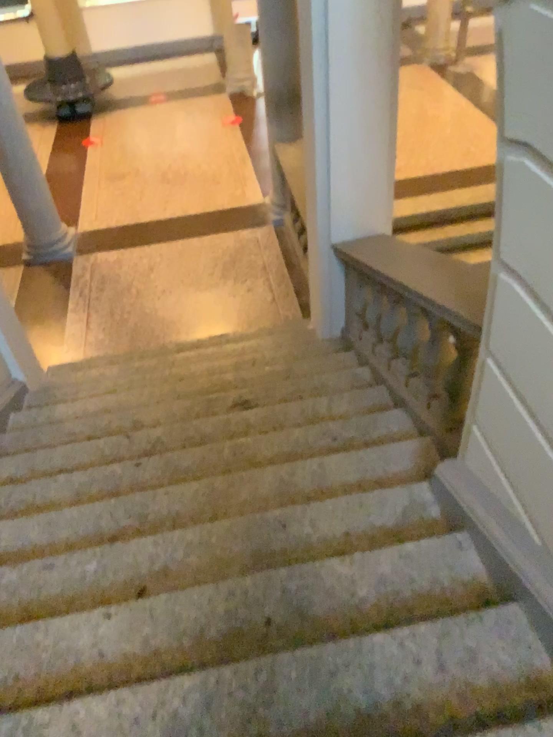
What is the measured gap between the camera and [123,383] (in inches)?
177

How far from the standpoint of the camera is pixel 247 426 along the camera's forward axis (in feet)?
11.1

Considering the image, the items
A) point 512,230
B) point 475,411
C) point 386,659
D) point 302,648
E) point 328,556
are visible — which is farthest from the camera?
point 328,556

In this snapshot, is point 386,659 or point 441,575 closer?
point 386,659

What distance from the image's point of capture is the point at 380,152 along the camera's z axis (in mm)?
3605

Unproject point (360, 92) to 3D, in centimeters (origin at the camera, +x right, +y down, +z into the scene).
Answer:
(47, -148, 337)

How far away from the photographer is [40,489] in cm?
301

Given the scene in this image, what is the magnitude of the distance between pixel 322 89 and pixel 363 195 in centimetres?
68

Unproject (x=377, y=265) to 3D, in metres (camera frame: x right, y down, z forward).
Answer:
(0.52, -0.49, 3.13)

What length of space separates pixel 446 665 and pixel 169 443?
201cm

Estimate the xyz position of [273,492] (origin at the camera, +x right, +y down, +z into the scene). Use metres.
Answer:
(-0.01, 0.58, 2.67)

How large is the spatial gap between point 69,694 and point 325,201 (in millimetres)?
2909

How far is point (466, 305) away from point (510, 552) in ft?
2.95

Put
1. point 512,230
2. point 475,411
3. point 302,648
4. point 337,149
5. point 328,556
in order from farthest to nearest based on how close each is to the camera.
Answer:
point 337,149, point 328,556, point 475,411, point 302,648, point 512,230

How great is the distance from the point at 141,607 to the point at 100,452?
1.44 meters

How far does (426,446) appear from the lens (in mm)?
2766

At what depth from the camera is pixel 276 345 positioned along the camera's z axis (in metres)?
4.79

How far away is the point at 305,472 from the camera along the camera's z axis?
2.80m

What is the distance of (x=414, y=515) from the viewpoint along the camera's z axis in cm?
231

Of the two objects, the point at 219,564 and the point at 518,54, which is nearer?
the point at 518,54

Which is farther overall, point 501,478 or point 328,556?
point 328,556

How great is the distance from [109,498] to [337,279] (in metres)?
2.16

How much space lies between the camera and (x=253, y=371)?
4293 mm
